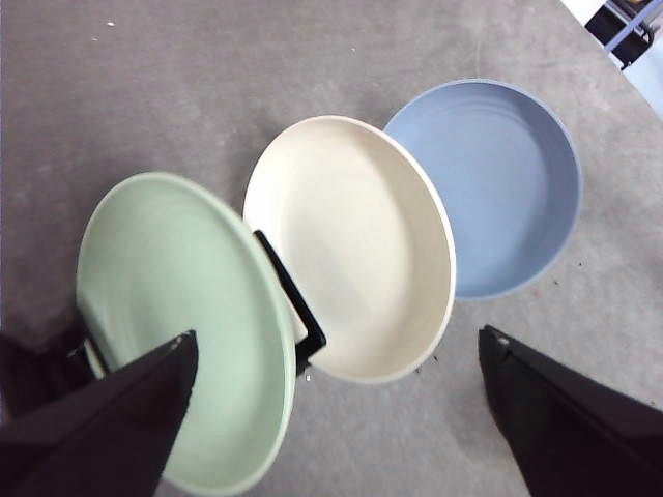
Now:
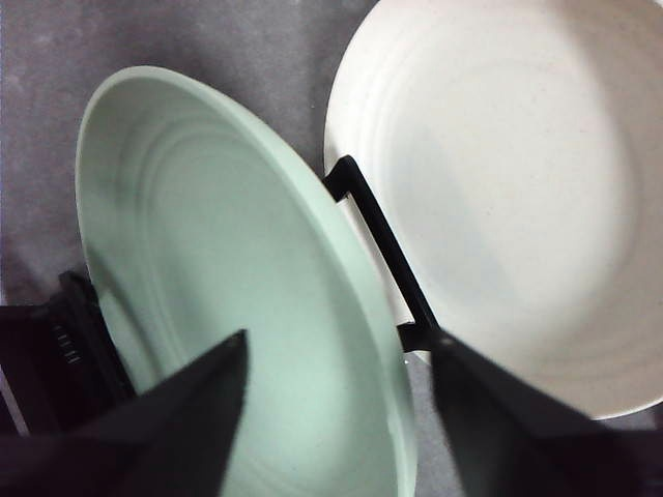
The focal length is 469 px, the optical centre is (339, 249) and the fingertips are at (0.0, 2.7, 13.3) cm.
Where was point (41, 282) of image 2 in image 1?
[35, 331]
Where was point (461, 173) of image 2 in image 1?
[328, 236]
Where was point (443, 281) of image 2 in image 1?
[327, 310]
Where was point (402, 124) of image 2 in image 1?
[292, 211]
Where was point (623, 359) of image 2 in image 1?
[425, 331]
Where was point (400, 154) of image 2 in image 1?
[292, 229]
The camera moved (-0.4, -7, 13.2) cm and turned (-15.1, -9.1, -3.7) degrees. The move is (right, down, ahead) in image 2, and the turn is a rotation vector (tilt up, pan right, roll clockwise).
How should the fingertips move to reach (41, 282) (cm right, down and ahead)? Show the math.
In image 1: (35, 331)
Lens distortion: small
Corrected for the turn = (35, 331) rotated by (15.1, 9.1, 3.7) degrees = (133, 189)
Parallax in y = 189 - 282 = -93 px
Pixels from centre = 189 - 249 = -60 px
Depth = (focal length * move down - pixels from centre * move ahead) / parallax = (469 * (-7) - (-60) * 13.2) / (-93) = (-3283 - (-792)) / (-93) = -2491 / (-93) = 26.8 cm
Right of the camera: about -16.8 cm
Down from the camera: about 1.9 cm
Offset = (right, down, depth) - fingertips = (-16.8, 1.9, 26.8) - (0.0, 2.7, 13.3) = (-16.8, -0.8, 13.5) cm
Between the fingers? no
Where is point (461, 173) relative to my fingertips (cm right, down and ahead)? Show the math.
In image 1: (328, 236)
Lens distortion: small
Corrected for the turn = (328, 236) rotated by (15.1, 9.1, 3.7) degrees = (410, 109)
Parallax in y = 109 - 173 = -64 px
Pixels from centre = 109 - 249 = -140 px
Depth = (focal length * move down - pixels from centre * move ahead) / parallax = (469 * (-7) - (-140) * 13.2) / (-64) = (-3283 - (-1848)) / (-64) = -1435 / (-64) = 22.4 cm
Right of the camera = (x - centre x) * depth / focal length = (461 - 339) * 22.4 / 469 = 5.8 cm
Down from the camera = (y - centre y) * depth / focal length = (173 - 249) * 22.4 / 469 = -3.6 cm
Offset = (right, down, depth) - fingertips = (5.8, -3.6, 22.4) - (0.0, 2.7, 13.3) = (5.8, -6.3, 9.1) cm
Between the fingers? no
